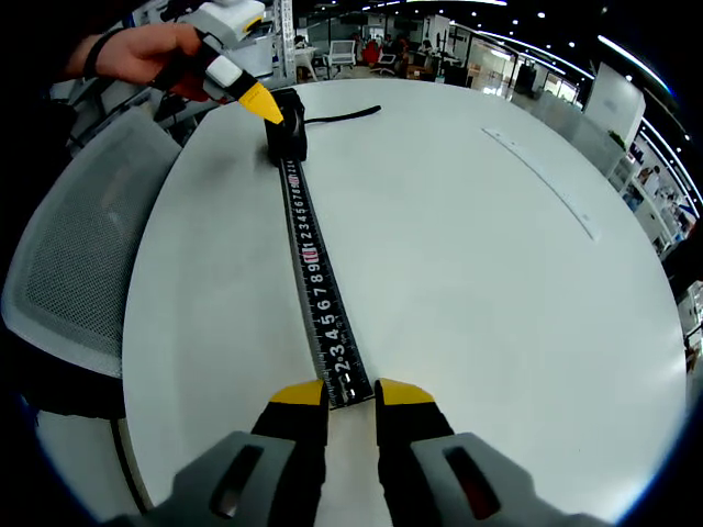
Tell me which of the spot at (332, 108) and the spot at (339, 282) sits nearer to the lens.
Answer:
spot at (339, 282)
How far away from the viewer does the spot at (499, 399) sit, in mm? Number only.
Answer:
121
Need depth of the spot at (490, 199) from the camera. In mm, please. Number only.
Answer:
227
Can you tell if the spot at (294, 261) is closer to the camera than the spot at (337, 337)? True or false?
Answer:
False
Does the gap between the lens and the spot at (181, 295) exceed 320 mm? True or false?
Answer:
False
